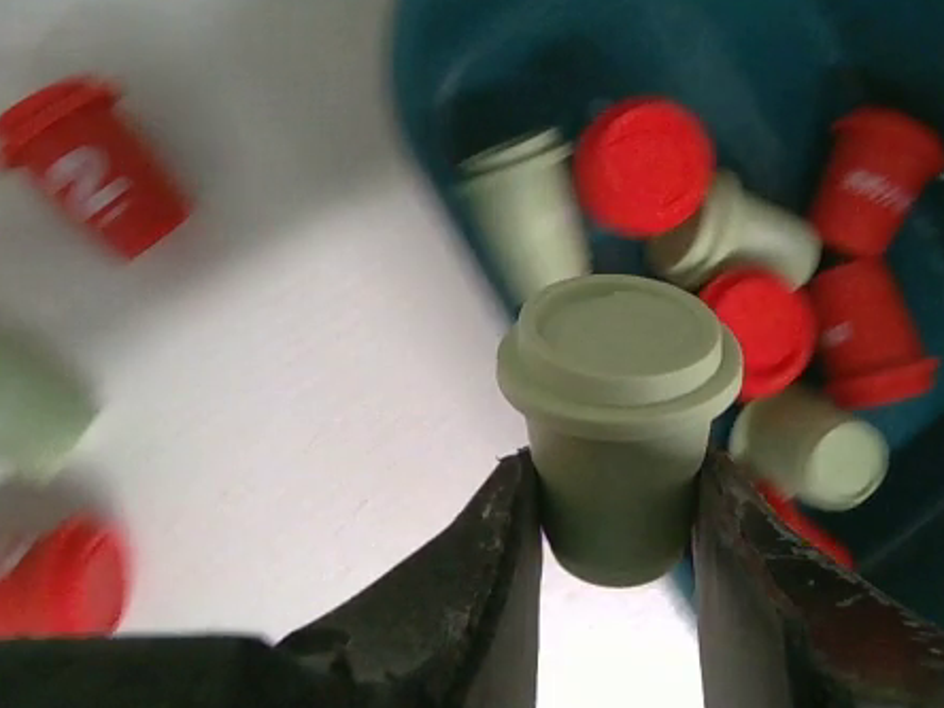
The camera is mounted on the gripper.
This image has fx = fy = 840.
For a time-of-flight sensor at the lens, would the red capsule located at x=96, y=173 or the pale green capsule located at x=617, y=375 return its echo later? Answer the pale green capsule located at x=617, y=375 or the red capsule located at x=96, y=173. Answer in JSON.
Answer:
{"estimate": "the red capsule"}
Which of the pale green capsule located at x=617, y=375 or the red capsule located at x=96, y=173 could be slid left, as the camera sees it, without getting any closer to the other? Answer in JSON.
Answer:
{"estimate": "the red capsule"}
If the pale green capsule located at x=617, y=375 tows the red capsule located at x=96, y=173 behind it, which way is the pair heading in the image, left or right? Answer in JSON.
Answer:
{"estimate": "right"}
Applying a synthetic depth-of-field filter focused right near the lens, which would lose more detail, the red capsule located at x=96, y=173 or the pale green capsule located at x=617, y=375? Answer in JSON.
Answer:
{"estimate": "the red capsule"}
